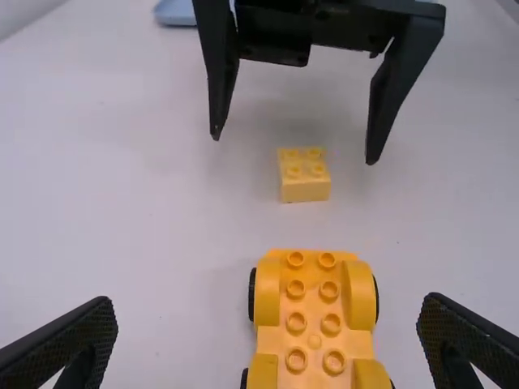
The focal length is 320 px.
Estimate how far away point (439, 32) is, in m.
0.165
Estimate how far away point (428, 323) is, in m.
0.090
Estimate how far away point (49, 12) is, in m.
0.480
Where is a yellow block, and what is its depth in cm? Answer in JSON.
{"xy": [305, 176], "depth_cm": 20.7}
